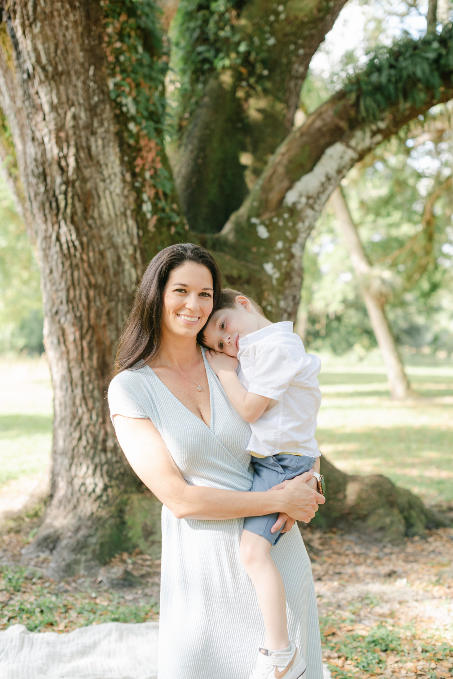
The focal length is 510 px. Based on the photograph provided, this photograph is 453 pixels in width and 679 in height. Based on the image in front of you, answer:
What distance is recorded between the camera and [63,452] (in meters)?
4.25

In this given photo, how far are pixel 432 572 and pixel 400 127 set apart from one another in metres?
3.86

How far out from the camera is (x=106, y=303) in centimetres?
393

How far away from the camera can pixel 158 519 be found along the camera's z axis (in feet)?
13.7

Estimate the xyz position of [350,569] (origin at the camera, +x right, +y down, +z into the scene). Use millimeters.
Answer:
(1071, 1987, 4418)

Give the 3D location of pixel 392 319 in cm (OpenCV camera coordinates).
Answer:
(1261, -152, 3891)

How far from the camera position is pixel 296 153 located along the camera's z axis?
175 inches

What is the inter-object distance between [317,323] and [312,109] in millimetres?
20328

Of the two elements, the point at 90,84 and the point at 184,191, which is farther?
the point at 184,191

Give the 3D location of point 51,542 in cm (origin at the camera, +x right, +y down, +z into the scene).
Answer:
(-145, 168, 423)

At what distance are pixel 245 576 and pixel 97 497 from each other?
2.61m

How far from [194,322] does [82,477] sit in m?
2.74

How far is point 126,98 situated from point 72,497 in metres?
3.18

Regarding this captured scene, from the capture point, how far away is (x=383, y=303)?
14844 mm

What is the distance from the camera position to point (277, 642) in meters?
1.79

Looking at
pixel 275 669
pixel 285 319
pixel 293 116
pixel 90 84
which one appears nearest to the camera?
pixel 275 669

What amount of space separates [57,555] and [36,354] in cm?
2927

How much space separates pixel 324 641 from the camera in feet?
10.9

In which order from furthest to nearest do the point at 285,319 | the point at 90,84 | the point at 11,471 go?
1. the point at 11,471
2. the point at 285,319
3. the point at 90,84

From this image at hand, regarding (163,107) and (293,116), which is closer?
(163,107)

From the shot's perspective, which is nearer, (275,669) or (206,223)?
(275,669)

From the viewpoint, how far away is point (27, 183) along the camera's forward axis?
380 cm

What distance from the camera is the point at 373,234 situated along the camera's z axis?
2108cm
